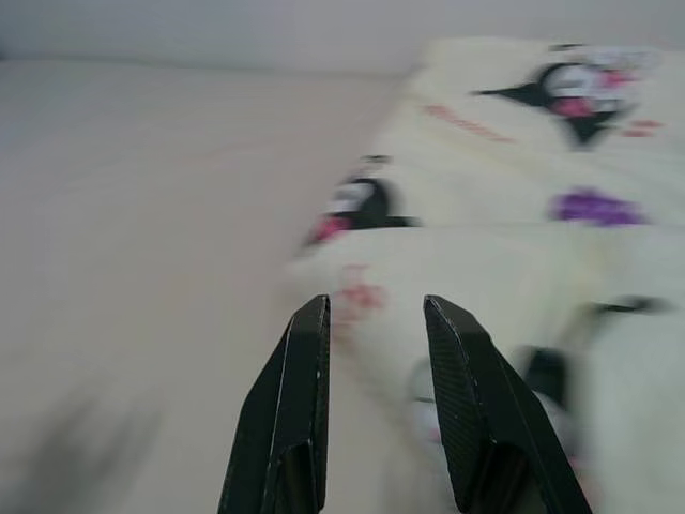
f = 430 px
Which one's further back, point <376, 174> or point <158, 87>? Return JSON. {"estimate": "point <158, 87>"}
Depth estimate for point <595, 403>, please. Give it in mm. Return JSON. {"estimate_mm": 254}
I want to know how far point <543, 332> is from point <52, 106>. Give it in mm. Return JSON. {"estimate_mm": 1117}
what depth is point <543, 332> at
Give it in mm. Return JSON. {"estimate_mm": 317}
Report the point-to-point distance between point <376, 174> and point <158, 87>. Give it in mm. Return JSON. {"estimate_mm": 678}
